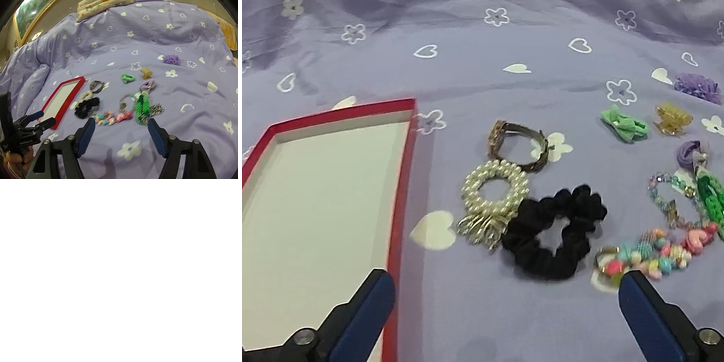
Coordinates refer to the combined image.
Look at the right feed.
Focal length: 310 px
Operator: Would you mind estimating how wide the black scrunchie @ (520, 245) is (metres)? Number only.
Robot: 0.060
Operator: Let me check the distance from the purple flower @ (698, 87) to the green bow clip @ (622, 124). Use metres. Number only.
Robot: 0.188
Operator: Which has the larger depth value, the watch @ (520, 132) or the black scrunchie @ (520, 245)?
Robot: watch
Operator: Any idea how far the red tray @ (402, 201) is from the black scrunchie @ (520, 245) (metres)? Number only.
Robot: 0.106
